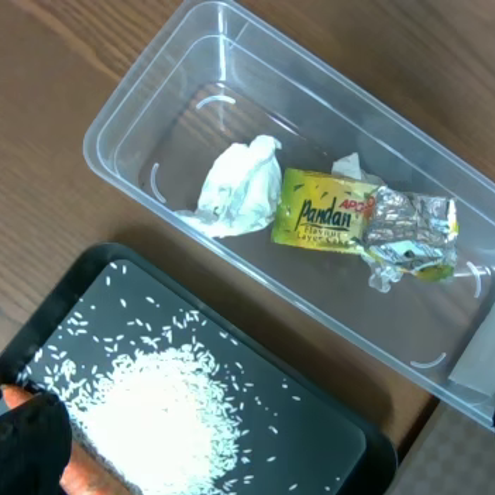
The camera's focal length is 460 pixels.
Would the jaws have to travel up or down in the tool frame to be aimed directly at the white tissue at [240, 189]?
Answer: The gripper should go down.
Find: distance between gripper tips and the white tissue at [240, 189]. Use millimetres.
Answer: I estimate 245 millimetres.
